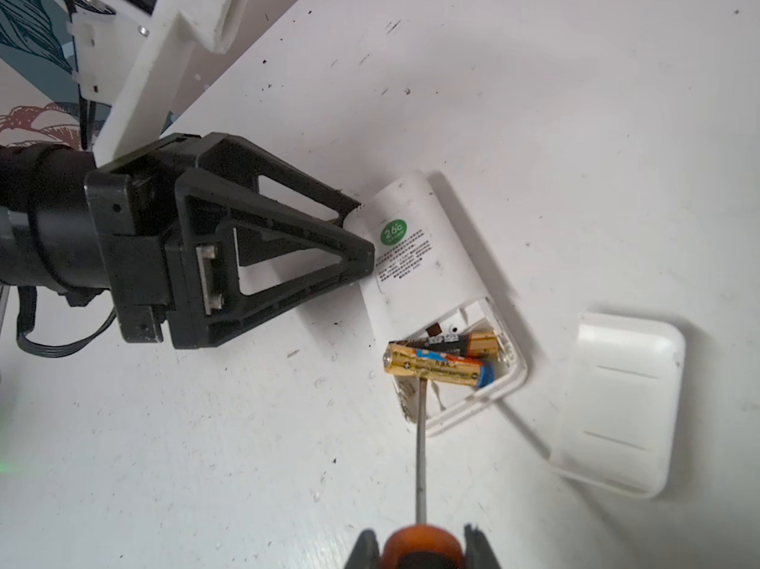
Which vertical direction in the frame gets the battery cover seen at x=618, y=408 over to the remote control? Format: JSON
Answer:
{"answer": "up"}
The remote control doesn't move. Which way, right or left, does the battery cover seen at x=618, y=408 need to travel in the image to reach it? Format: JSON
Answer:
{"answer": "left"}
